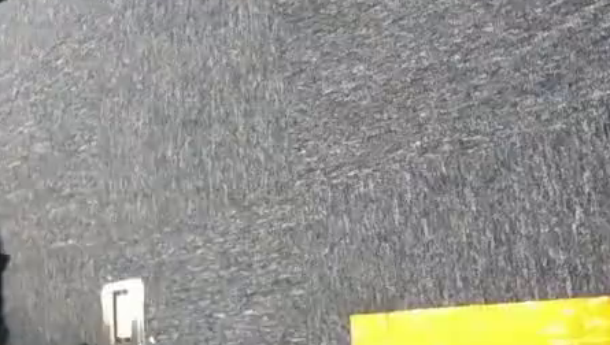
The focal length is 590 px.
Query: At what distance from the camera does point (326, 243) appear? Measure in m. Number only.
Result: 0.756
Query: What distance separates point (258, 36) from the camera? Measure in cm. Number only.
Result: 86.3
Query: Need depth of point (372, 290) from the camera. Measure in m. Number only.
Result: 0.702
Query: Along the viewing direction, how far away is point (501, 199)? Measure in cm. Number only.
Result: 60.0
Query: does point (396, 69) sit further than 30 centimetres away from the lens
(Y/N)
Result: Y
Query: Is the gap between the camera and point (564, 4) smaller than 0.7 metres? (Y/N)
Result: Y
